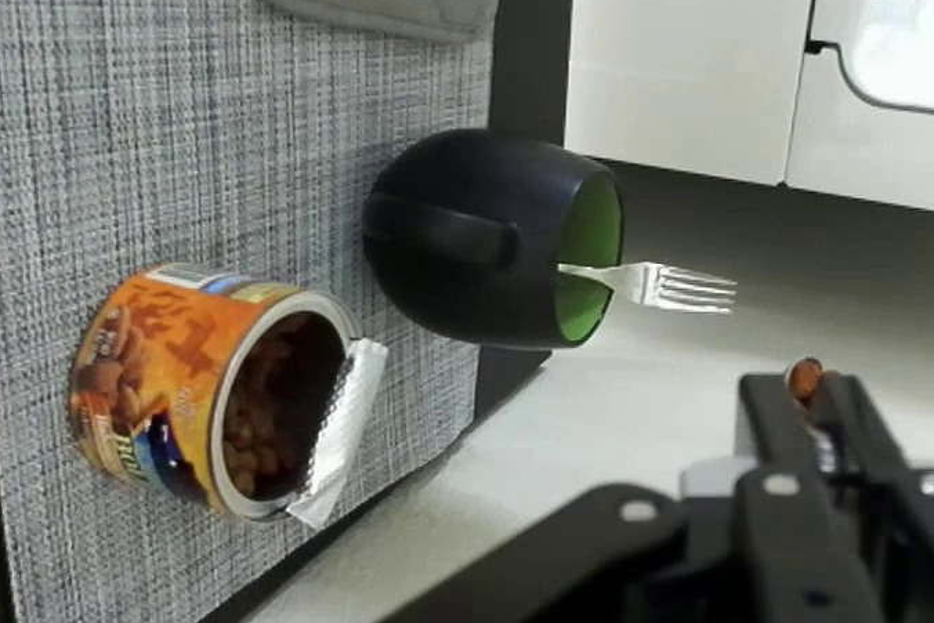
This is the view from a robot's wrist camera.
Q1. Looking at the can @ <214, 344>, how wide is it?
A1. ~3.4 inches

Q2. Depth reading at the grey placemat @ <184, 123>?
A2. ~14.5 inches

